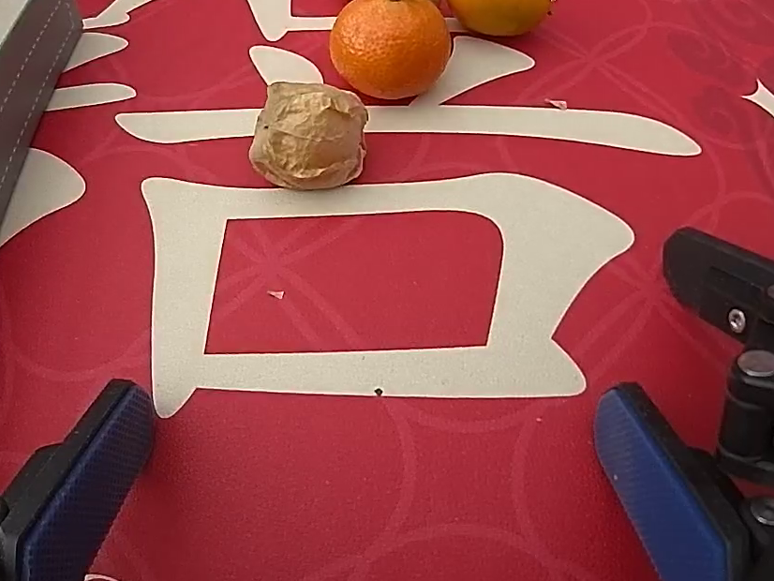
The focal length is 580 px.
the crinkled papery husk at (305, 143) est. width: 1.1 inches
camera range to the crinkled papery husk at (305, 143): 5.3 inches
